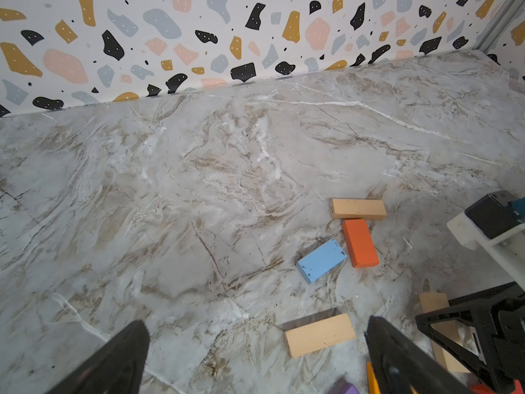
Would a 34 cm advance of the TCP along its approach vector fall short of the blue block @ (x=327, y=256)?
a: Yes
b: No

b

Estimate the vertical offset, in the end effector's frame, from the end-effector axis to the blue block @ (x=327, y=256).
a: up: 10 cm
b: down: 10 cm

b

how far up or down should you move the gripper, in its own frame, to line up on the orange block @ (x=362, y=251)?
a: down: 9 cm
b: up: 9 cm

a

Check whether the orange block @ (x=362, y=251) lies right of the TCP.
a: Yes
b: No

a

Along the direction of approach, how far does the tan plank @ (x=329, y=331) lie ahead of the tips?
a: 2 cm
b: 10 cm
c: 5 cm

b

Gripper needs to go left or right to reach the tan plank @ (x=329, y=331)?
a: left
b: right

b

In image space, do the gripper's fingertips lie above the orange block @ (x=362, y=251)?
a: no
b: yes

a

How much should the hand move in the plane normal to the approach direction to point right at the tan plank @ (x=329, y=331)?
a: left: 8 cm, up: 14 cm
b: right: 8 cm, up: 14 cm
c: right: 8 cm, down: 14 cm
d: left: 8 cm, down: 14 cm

c

